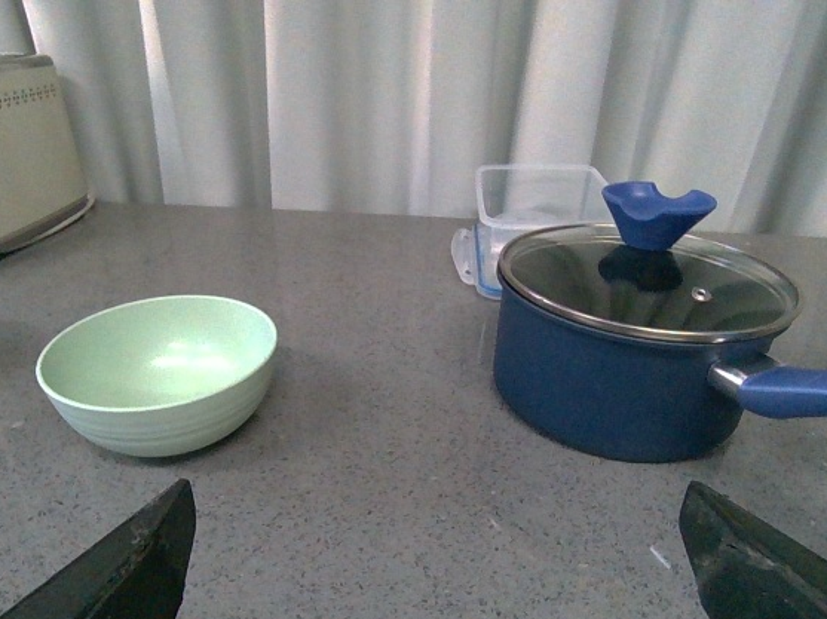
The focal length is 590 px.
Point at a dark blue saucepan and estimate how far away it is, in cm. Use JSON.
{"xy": [633, 342], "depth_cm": 30.3}
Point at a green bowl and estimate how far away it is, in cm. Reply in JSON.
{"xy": [158, 377], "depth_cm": 40.4}
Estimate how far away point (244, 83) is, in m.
0.74
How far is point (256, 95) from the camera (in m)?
0.74
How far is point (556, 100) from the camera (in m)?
0.66
